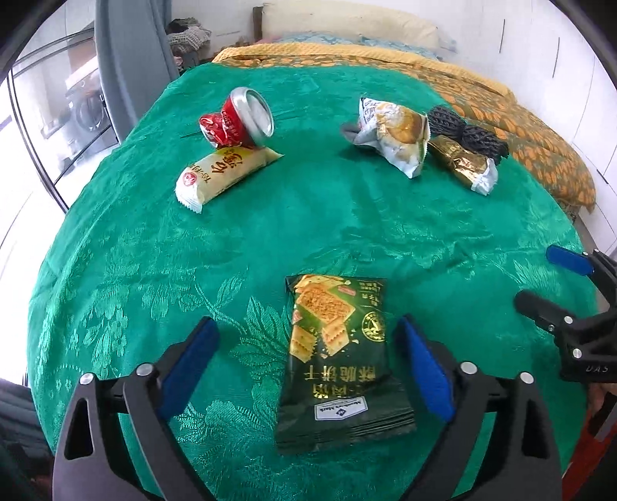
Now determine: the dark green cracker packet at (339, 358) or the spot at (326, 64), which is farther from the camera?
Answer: The spot at (326, 64) is further away.
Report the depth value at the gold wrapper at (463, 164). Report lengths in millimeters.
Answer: Approximately 182 millimeters.
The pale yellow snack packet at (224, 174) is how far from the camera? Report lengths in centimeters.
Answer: 16.2 centimeters, roughly.
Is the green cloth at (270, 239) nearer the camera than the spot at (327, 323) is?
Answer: no
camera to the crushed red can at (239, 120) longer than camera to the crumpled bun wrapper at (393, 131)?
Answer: no
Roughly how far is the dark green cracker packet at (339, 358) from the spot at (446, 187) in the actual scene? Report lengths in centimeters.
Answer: 18.4 centimeters or so.
